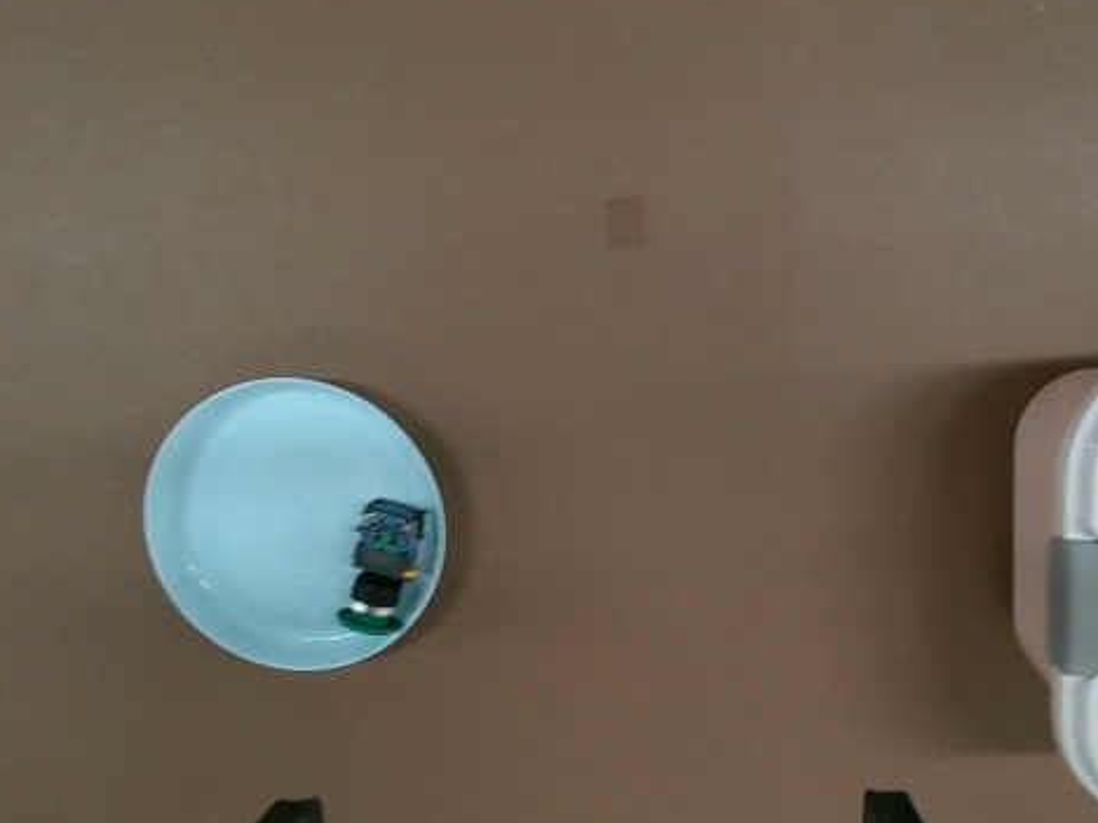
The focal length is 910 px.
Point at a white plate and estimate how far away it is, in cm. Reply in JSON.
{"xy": [266, 474], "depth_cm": 56.4}
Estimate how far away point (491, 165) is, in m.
0.53
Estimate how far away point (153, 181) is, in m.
0.54
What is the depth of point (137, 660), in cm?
59.1
